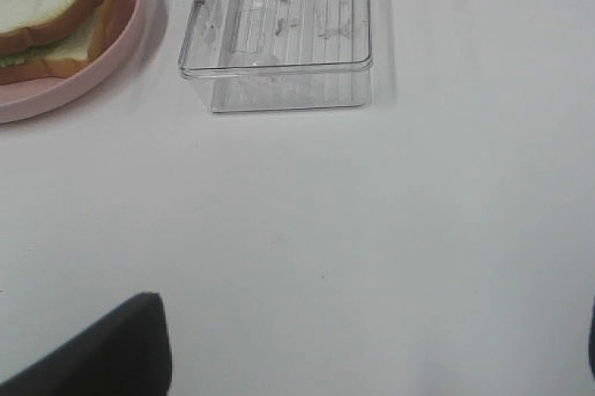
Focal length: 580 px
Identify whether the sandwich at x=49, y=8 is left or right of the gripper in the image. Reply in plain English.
Left!
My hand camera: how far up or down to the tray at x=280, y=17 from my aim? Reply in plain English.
Should be 21 mm up.
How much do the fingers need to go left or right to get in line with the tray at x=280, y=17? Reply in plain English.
From here, 66 mm left.
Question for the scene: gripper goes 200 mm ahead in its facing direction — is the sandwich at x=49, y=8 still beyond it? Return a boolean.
True
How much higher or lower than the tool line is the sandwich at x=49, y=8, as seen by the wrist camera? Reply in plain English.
Looks like 33 mm up.
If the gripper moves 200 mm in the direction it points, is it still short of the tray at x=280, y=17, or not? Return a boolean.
True
